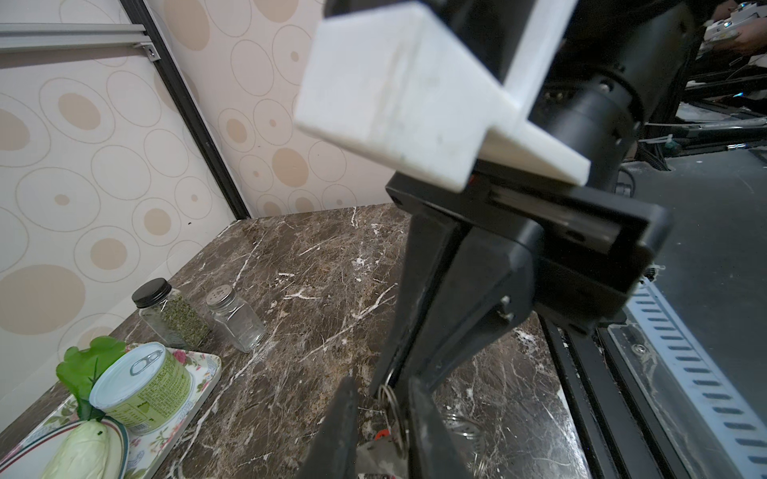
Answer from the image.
[request] Is the floral tray located at (150, 446) to the left or right of the gripper in the image?
(A) left
(B) right
[reply] (A) left
[request] Hey, can you tell me whether the green can located at (142, 390) is to the left of the gripper?
(A) No
(B) Yes
[reply] (B) Yes
[request] To avoid a collision with the dark-lidded jar located at (166, 311), should the gripper sidestep left or right?
(A) right
(B) left
[reply] (A) right
[request] In the image, should the green can located at (142, 390) move up or down to reach the dark-lidded jar located at (166, 311)?
(A) down
(B) up
[reply] (B) up
